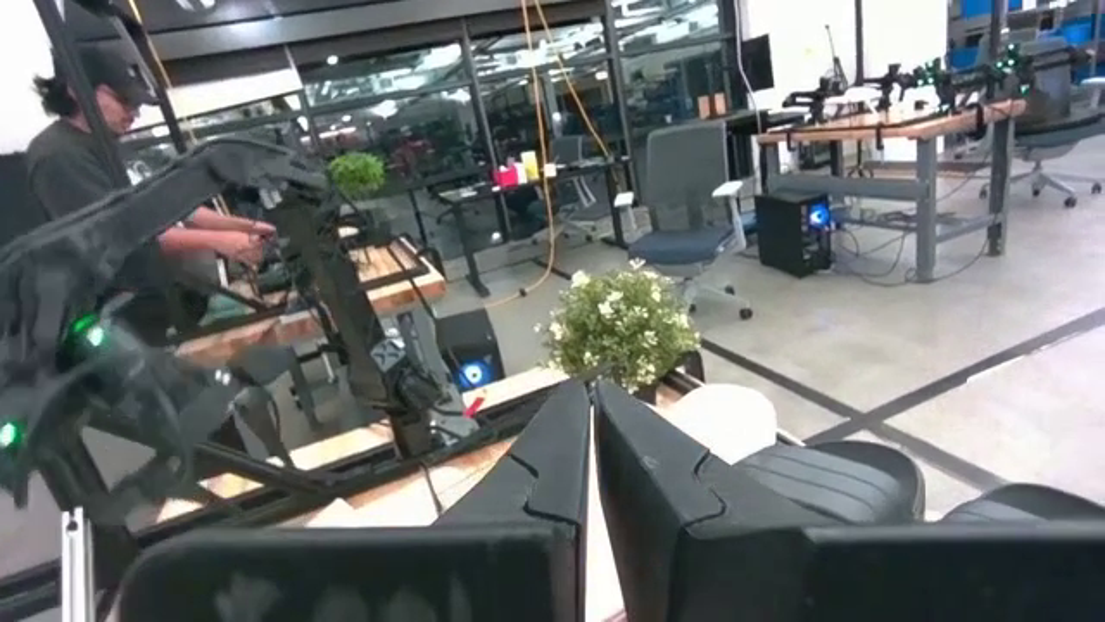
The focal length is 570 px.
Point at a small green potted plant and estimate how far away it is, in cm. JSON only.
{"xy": [618, 329], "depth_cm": 63.6}
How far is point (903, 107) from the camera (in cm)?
323.0
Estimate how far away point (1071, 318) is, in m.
2.41
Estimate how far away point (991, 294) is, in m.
2.76
